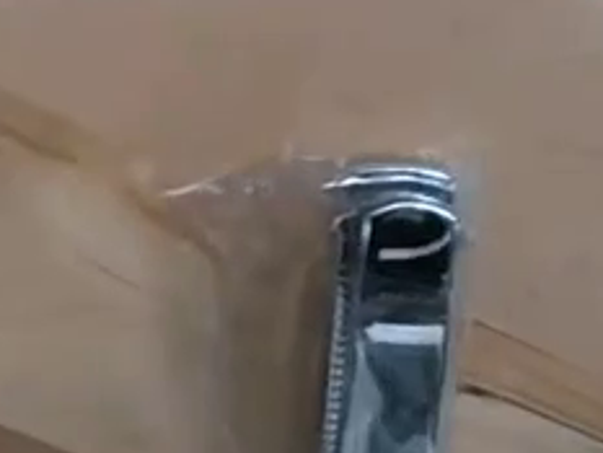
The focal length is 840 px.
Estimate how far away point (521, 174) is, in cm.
8.3
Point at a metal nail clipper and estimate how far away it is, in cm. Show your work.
Position in the image: (389, 389)
Endpoints: (324, 434), (438, 441)
Span in pixels = √((438 - 324)² + (441 - 434)²) = 114 px
True span ≈ 1.3 cm
Depth = focal length · true span / span in pixels = 840 · 1.3 / 114 = 9.6 cm
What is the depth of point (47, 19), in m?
0.078
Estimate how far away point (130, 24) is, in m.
0.078
